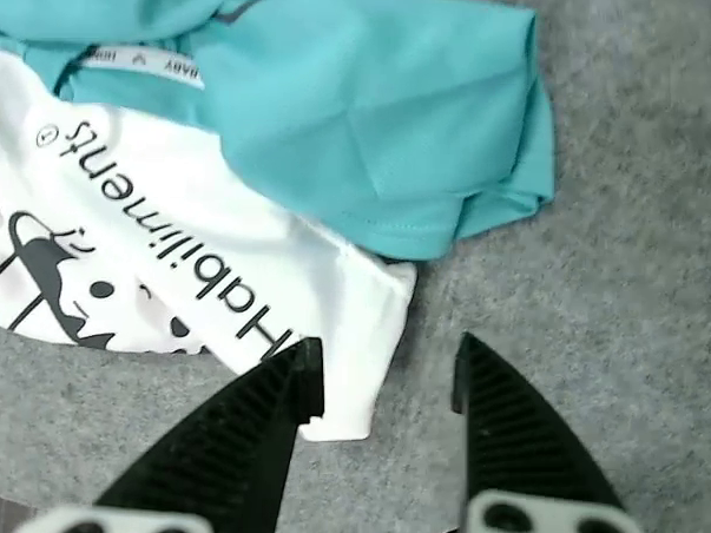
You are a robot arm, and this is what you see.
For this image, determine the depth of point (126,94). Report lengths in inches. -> 8.9
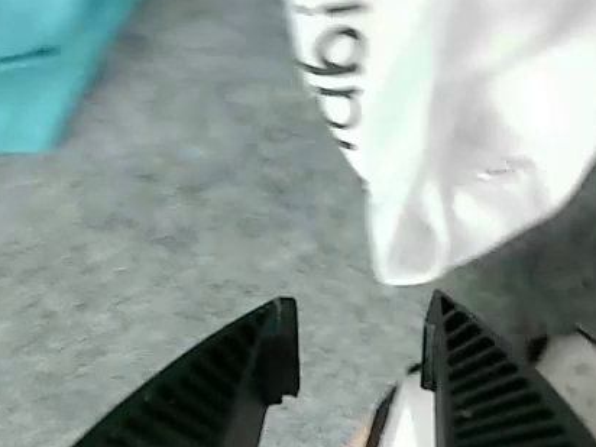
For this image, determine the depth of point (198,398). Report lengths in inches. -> 4.0
